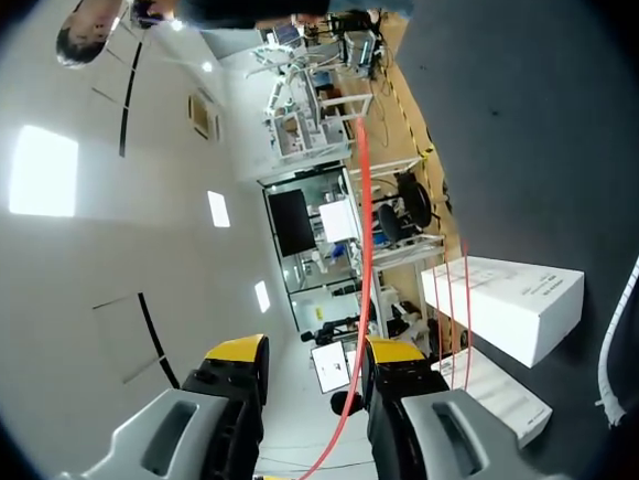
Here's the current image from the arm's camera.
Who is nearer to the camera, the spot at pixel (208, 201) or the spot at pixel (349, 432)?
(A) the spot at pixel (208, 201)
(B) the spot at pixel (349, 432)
B
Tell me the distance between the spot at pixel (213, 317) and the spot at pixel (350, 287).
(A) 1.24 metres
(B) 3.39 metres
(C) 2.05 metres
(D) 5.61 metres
B
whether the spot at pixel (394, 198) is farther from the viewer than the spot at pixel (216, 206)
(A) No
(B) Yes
A
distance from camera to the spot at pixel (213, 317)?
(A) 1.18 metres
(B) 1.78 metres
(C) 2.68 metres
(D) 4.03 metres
C
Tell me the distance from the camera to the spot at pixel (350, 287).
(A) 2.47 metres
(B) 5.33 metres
B
